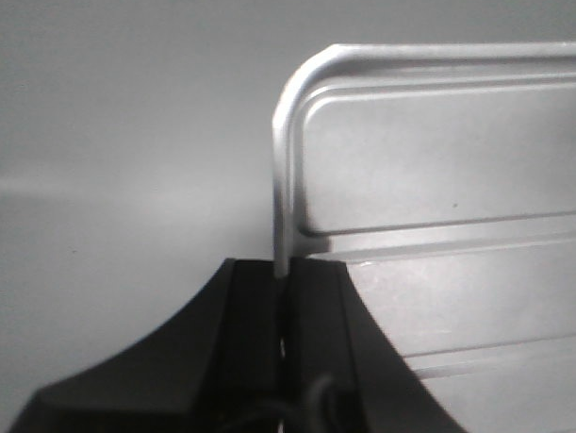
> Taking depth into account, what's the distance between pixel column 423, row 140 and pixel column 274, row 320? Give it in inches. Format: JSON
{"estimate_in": 3.1}
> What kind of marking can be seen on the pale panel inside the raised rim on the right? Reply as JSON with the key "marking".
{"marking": "small dark specks"}
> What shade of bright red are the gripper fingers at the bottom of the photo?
They're black, not red.
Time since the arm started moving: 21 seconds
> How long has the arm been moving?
21 seconds
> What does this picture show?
A black gripper reaches up from the bottom of the view toward the rounded rim of a pale grey, tray-like object with ridges, lying on a plain grey surface.
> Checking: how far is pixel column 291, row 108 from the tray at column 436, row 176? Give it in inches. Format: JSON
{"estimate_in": 2.2}
